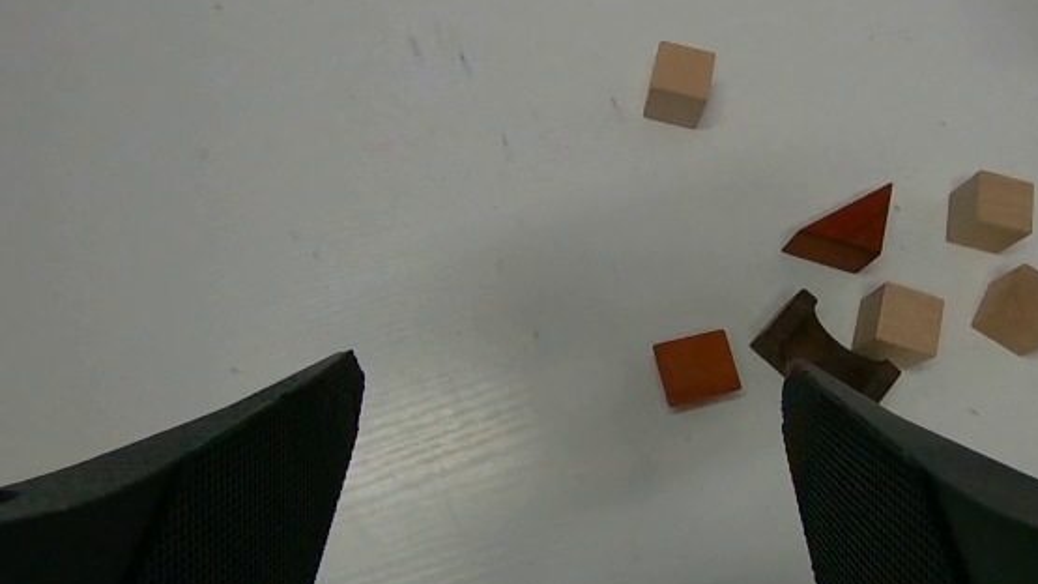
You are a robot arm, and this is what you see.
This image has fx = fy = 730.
If someone said the tan cube at (x=679, y=88) is to the right of the red triangle in this photo, would they be wrong? yes
Which side of the tan cube at (x=679, y=88) is the midpoint between the red triangle and the tan cube at (x=679, y=88), right or left? right
In image coordinates where y increases downward, which object has the bigger y value: the red triangle or the reddish-brown cube at (x=696, y=365)? the reddish-brown cube
